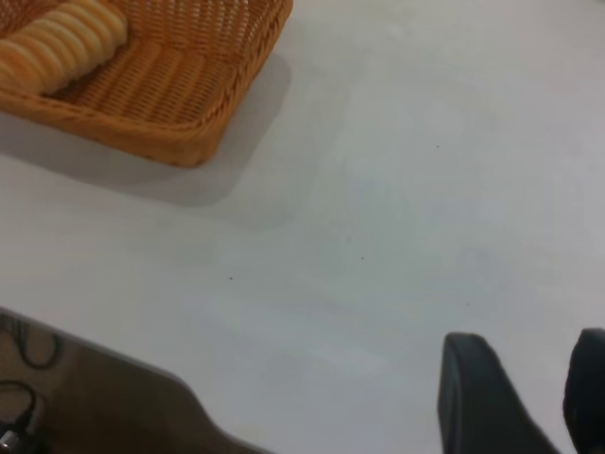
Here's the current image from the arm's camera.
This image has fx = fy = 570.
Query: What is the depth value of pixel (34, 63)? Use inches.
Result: It's about 18.5 inches away.
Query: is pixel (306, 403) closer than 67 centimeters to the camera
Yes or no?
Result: Yes
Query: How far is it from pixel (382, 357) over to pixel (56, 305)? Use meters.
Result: Roughly 0.249 meters in a straight line.
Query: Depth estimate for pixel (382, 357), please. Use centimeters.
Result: That's 43.2 centimeters.
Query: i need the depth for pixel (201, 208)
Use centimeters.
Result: It's roughly 48.9 centimeters from the lens.
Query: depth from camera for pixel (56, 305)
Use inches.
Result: Close to 17.3 inches.
